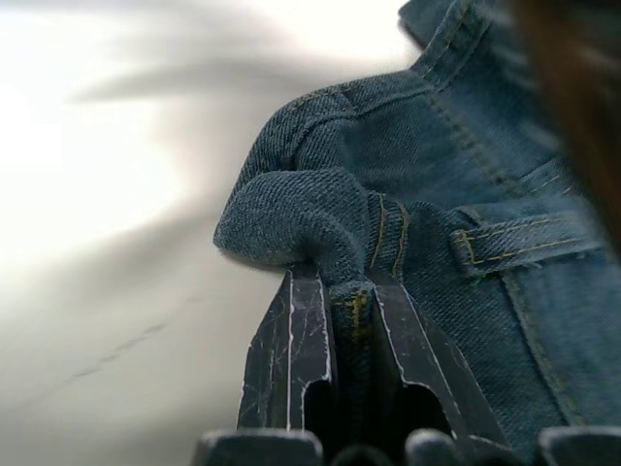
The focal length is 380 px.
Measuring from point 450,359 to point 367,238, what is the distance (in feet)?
0.131

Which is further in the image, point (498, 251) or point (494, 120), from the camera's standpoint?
point (494, 120)

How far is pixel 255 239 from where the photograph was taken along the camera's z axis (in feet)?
0.317

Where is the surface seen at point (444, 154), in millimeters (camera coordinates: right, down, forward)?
(47, -28, 135)

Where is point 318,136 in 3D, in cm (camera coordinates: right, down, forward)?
(0.2, -2.8, 11.1)

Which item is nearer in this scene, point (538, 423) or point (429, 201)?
point (538, 423)

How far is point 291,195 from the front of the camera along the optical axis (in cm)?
9.4

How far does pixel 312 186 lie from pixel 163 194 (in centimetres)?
4.6

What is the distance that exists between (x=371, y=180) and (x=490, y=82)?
0.073 metres

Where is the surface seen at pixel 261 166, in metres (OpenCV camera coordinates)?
(-0.014, -0.018, 0.107)

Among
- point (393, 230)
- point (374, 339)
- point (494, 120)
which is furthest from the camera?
point (494, 120)

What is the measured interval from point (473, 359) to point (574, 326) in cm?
3.5

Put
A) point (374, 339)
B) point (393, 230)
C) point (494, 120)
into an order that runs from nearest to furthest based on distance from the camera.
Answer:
point (374, 339)
point (393, 230)
point (494, 120)

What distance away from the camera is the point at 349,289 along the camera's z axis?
0.080 metres

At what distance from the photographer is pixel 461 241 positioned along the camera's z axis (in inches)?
4.27

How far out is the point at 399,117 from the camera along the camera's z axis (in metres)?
0.134

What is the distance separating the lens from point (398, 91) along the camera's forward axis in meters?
0.138

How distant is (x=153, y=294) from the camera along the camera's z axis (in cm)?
9.7

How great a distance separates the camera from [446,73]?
150 millimetres

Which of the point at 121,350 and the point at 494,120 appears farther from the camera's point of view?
the point at 494,120

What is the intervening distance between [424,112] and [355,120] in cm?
3.4

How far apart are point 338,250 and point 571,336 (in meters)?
0.073

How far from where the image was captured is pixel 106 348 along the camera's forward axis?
88 mm
